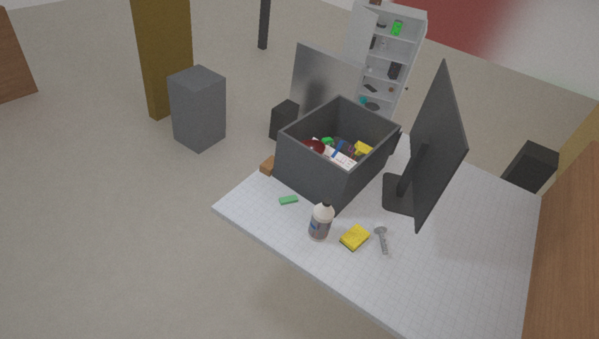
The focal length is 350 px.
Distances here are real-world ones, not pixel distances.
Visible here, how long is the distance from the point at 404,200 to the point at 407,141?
0.42 m

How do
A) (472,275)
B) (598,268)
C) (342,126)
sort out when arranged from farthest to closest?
(342,126)
(472,275)
(598,268)

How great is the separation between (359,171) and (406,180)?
0.760ft

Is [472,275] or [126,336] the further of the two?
[126,336]

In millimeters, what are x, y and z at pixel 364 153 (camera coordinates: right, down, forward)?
(260, -64, 1395)

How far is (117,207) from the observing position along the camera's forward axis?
215.3 centimetres

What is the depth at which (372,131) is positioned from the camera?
4.739 ft

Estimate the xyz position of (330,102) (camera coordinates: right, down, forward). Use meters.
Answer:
(0.129, -0.275, 1.428)

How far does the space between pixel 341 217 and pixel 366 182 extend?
0.682 feet

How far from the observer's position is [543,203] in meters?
1.46

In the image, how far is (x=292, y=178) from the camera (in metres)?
1.29

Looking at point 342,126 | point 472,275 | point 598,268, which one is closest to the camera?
point 598,268

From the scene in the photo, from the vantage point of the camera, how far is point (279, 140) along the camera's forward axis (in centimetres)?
123.5

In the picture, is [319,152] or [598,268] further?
[319,152]

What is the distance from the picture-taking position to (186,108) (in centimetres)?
239.7

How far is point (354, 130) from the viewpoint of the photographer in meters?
1.50

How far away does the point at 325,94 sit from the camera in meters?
2.79

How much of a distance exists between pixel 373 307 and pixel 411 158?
0.55m

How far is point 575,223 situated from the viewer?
1.08 meters

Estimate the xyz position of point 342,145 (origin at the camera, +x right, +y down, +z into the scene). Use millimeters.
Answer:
(177, -101, 1435)

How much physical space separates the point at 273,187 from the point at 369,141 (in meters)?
0.47

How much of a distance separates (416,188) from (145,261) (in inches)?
59.21

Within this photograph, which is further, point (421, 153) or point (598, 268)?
point (421, 153)
